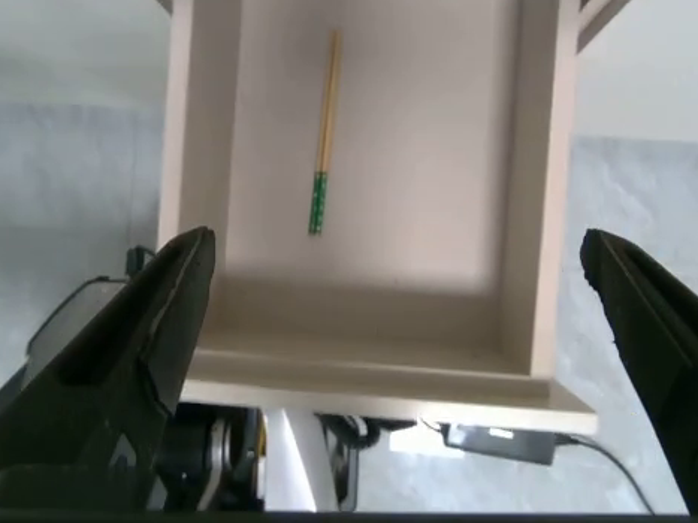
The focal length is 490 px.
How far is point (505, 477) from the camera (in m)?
0.950
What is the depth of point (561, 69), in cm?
44.7
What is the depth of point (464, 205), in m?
0.595
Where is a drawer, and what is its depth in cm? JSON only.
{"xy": [383, 319], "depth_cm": 58.0}
